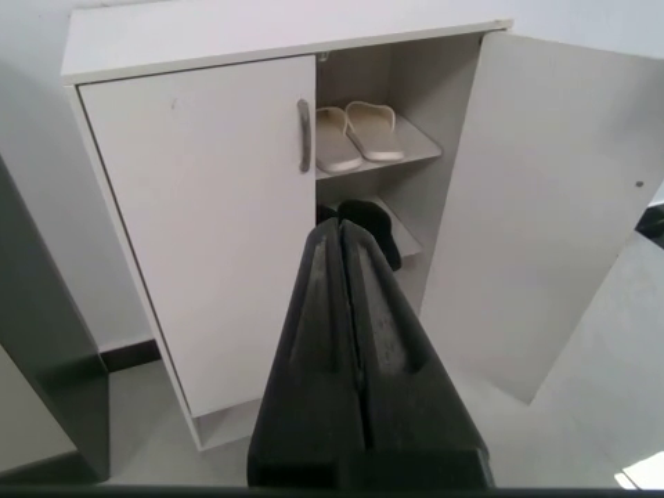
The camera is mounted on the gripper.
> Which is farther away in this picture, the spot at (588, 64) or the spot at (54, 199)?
the spot at (54, 199)
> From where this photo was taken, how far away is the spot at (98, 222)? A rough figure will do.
Looks like 80 centimetres.
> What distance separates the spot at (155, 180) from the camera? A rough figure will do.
Close to 50 centimetres.
